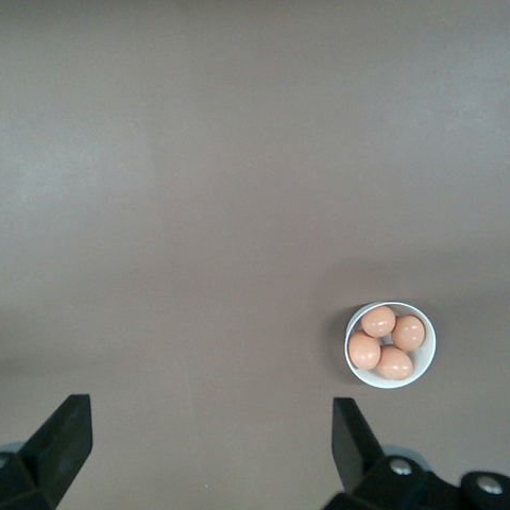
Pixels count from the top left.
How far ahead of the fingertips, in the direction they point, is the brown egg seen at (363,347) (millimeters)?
355 millimetres
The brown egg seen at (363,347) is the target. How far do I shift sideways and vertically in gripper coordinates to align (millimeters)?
Right by 170 millimetres and down by 100 millimetres
